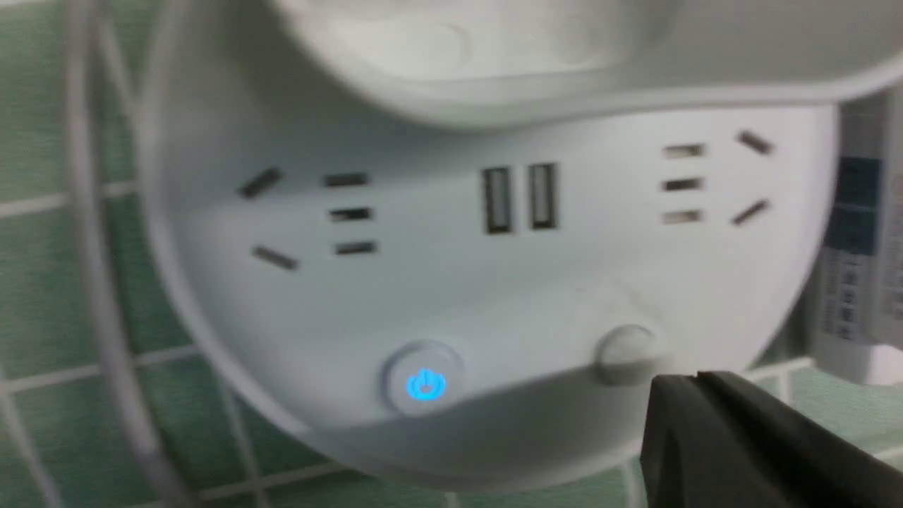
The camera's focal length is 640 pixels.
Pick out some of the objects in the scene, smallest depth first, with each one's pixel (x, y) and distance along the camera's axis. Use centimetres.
white power strip: [407, 302]; 12.1 cm
white cable: [83, 18]; 12.5 cm

